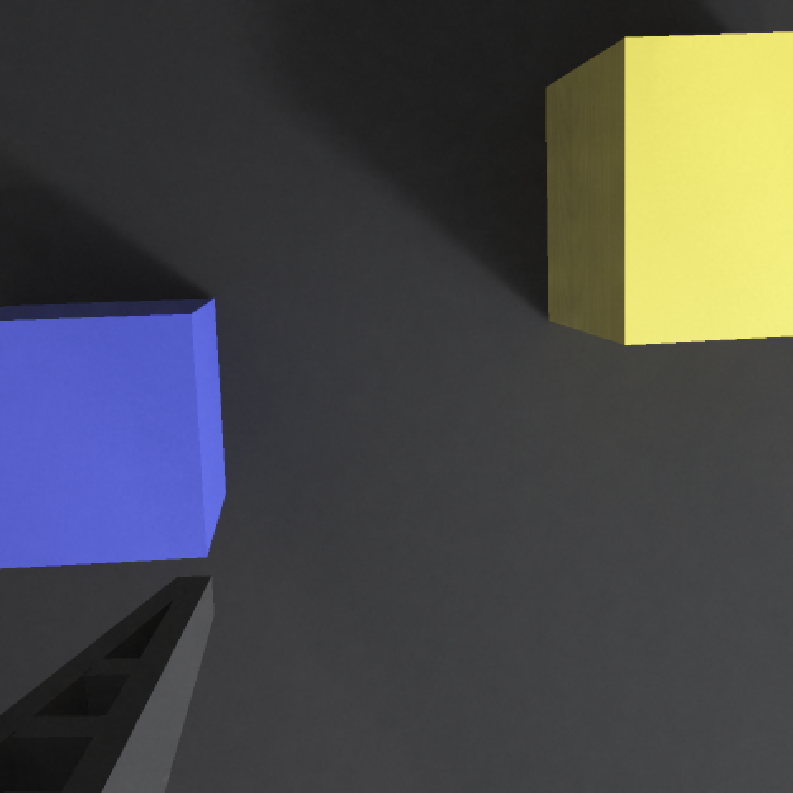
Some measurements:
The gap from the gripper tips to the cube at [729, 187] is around 0.088 m.
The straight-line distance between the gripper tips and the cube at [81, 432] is 0.091 m.
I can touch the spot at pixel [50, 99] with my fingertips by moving 0.090 m to the left, 0.065 m up and 0.105 m forward.
